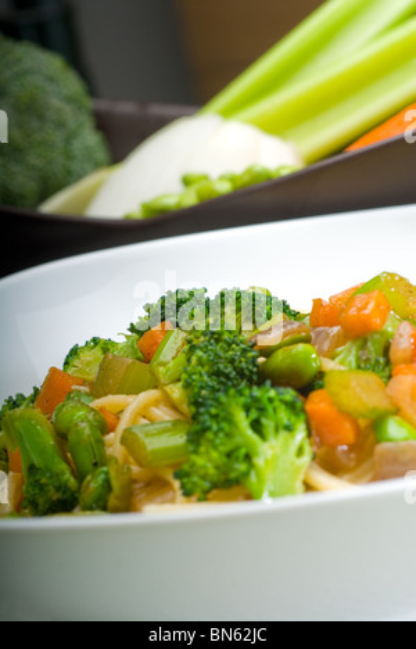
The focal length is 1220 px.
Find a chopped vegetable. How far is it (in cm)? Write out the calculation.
Position in the image: (359, 394)
Endpoints: (325, 377), (395, 411)
Size in pixels = sqrt((395 - 325)^2 + (411 - 377)^2) = 78 px
Real size: about 2.1 cm
Distance = focal length * real size / size in pixels = 1220 * 2.1 / 78 = 32.8 cm
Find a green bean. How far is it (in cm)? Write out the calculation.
Position in the image: (86, 448)
Endpoints: (83, 422), (89, 474)
Size in pixels = sqrt((89 - 83)^2 + (474 - 422)^2) = 52 px
Real size: about 1.5 cm
Distance = focal length * real size / size in pixels = 1220 * 1.5 / 52 = 35.2 cm
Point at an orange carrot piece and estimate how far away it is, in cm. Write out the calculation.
Position in the image: (330, 422)
Endpoints: (308, 397), (351, 445)
Size in pixels = sqrt((351 - 308)^2 + (445 - 397)^2) = 64 px
Real size: about 1.8 cm
Distance = focal length * real size / size in pixels = 1220 * 1.8 / 64 = 34.3 cm
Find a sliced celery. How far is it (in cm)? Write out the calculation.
Position in the image: (157, 443)
Endpoints: (122, 444), (186, 443)
Size in pixels = sqrt((186 - 122)^2 + (444 - 443)^2) = 64 px
Real size: about 1.7 cm
Distance = focal length * real size / size in pixels = 1220 * 1.7 / 64 = 32.4 cm
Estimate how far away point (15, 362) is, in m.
0.454
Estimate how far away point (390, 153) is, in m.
0.476
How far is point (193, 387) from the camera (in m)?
0.343
